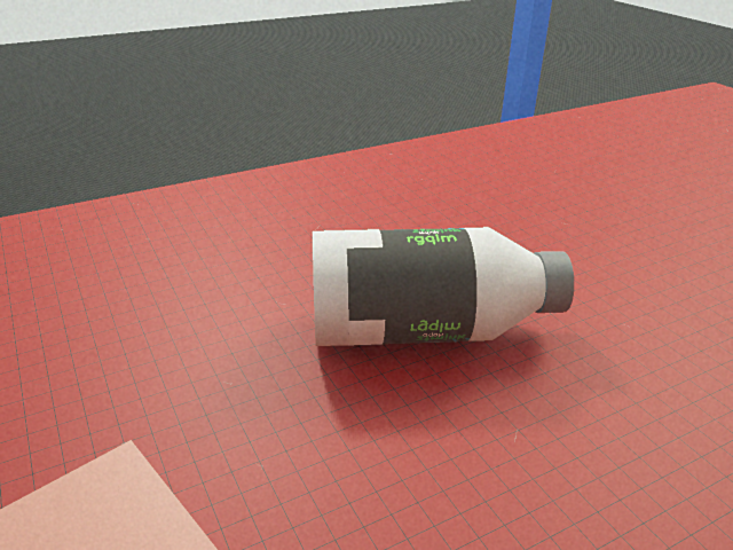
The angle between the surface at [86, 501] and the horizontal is 0°.
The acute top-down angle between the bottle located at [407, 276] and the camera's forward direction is 85°.
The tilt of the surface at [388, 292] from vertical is 29°.
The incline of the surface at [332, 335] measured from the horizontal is 72°.
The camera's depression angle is 33°.
